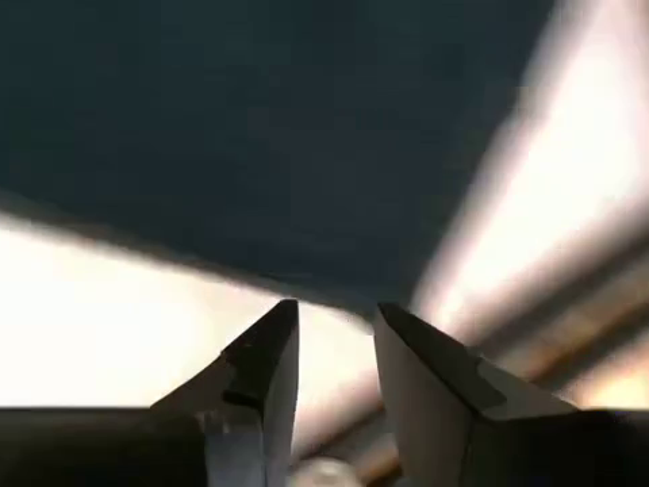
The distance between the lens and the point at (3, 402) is 0.207 m.
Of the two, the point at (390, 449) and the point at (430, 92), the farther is the point at (390, 449).
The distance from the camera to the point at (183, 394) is 0.061 m.
